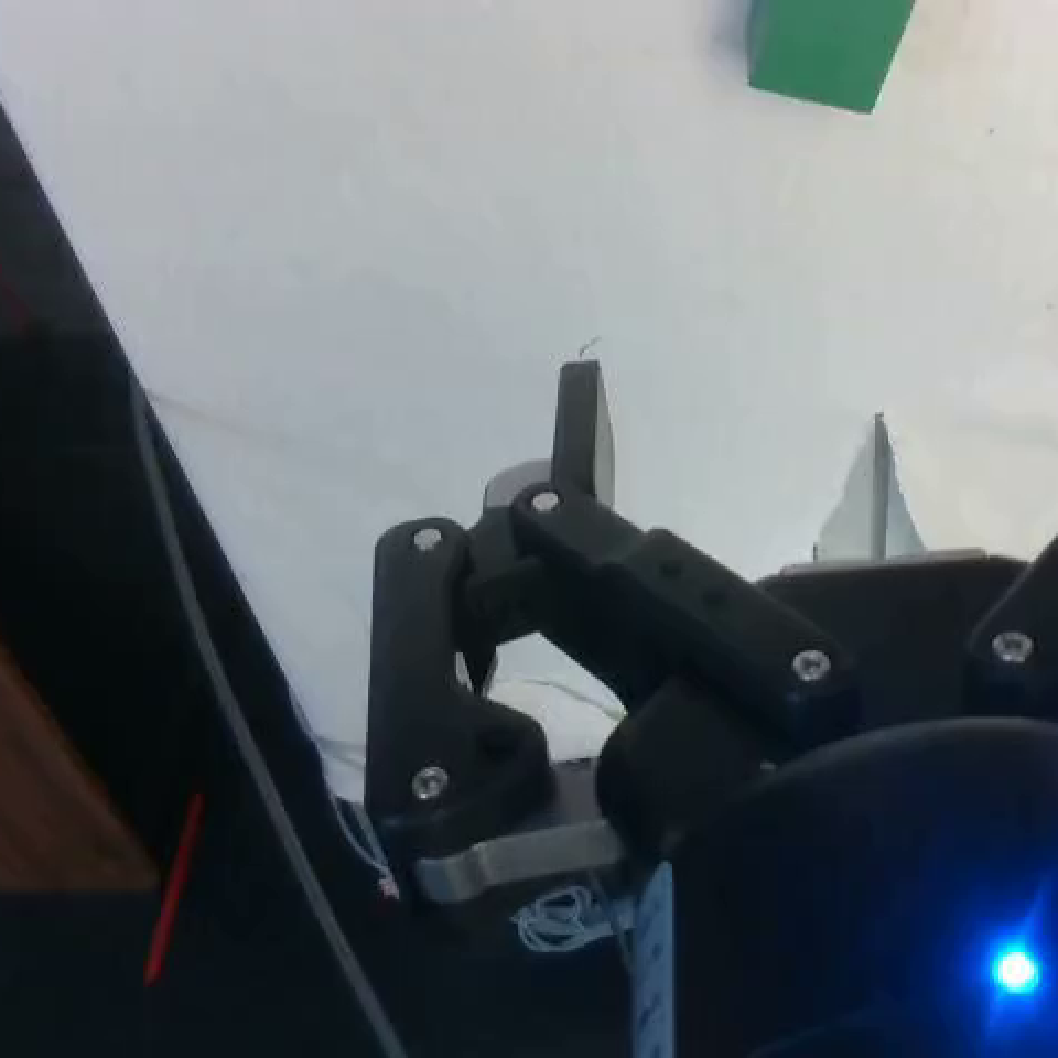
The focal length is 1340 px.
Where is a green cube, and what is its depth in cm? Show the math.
Pixel: (816, 49)
Endpoints: (750, 56), (893, 56)
Size in pixels = 893 - 750 = 143 px
True size ≈ 5.3 cm
Depth = focal length × true size / size in pixels = 1340 × 5.3 / 143 = 49.7 cm
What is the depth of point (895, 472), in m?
0.725
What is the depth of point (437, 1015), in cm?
114.6
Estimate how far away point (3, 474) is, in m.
1.244
